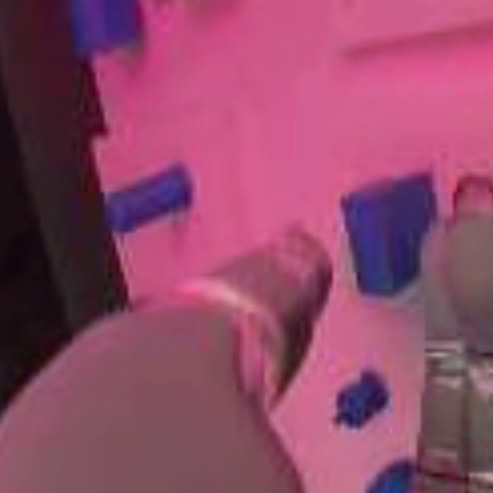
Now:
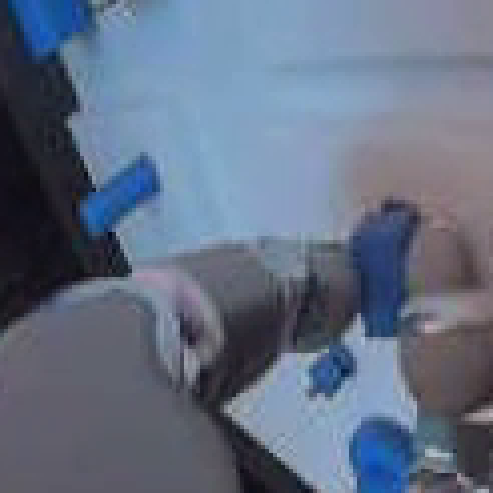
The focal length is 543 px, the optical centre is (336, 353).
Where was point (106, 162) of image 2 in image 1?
[130, 170]
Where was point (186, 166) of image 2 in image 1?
[224, 174]
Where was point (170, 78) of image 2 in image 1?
[222, 81]
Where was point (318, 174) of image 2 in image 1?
[383, 166]
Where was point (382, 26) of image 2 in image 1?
out of view
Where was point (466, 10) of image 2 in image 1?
out of view
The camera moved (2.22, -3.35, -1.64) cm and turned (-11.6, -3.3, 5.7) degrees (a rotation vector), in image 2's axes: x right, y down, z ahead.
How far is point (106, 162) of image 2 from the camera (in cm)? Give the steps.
Same point in image 1: (130, 170)
Lens distortion: too large to triangulate
Depth ≈ 28.4 cm
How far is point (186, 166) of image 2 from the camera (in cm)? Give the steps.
Same point in image 1: (224, 174)
Lens distortion: too large to triangulate
Depth ≈ 22.2 cm
